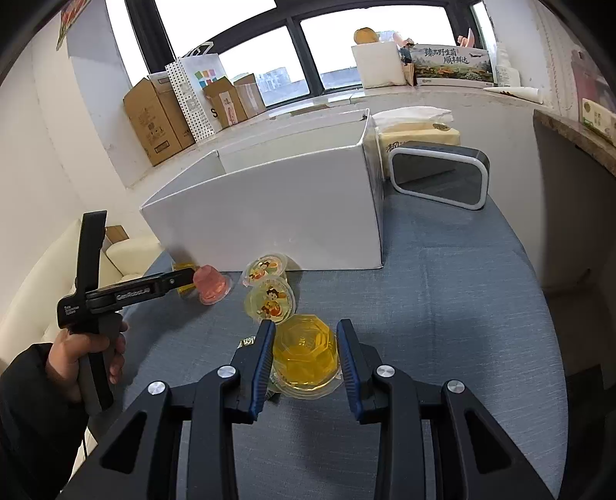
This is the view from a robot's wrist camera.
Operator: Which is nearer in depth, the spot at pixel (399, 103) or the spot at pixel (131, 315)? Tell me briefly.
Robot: The spot at pixel (131, 315) sits closer.
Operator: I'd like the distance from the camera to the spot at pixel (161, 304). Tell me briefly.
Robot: 11.2 in from the camera.
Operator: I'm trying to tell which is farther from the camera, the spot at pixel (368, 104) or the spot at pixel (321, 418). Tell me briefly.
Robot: The spot at pixel (368, 104) lies farther out.
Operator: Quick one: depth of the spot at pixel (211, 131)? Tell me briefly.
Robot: Looks like 30.7 in.
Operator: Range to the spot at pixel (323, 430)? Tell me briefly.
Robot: The depth is 5.1 in.
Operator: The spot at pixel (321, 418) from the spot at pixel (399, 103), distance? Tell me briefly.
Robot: The distance is about 21.5 in.
